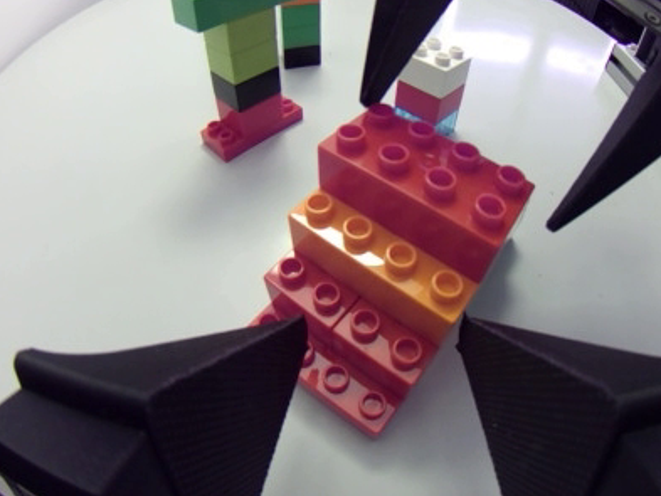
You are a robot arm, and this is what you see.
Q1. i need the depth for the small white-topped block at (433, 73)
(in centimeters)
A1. 19 centimeters

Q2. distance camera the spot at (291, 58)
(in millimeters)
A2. 285 millimeters

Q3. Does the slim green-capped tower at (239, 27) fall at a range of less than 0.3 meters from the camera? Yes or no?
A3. Yes

